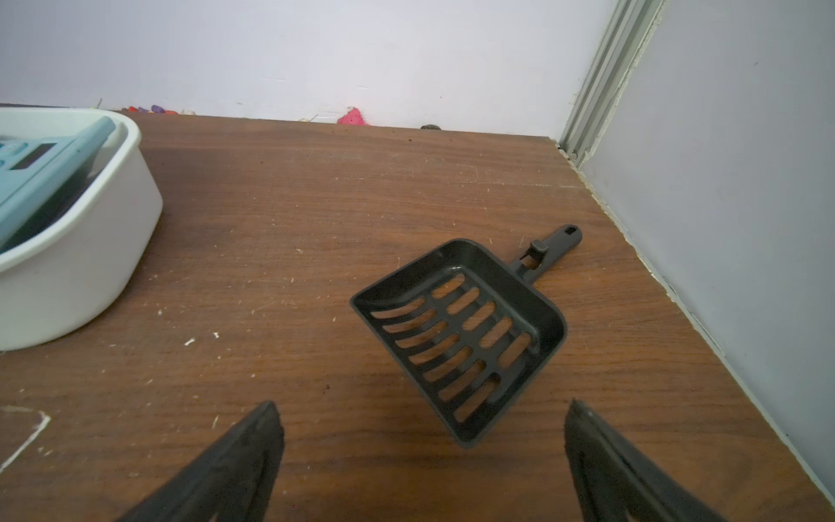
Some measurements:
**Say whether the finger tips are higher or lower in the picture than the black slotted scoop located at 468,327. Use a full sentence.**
In the picture, the finger tips appear lower than the black slotted scoop located at 468,327.

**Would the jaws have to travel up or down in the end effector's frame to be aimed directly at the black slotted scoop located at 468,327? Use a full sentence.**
To aim directly at the black slotted scoop located at 468,327, the end effector must shift, in its own frame, down.

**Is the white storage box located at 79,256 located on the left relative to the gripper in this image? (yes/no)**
yes

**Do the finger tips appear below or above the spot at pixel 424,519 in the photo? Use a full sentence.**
The finger tips appear above the spot at pixel 424,519 in the photo.

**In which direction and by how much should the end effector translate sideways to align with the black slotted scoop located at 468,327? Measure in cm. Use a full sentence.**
In the left-right direction, the black slotted scoop located at 468,327 is displaced from the claw by 3.3 centimeters right.

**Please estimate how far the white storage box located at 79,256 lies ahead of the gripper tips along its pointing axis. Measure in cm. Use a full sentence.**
The axial distance from the jaws to the white storage box located at 79,256 is 7.7 centimeters.

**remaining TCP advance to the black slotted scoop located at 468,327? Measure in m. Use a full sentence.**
In the pointing direction, the distance still to close between the jaws and the black slotted scoop located at 468,327 is 0.101 meters.

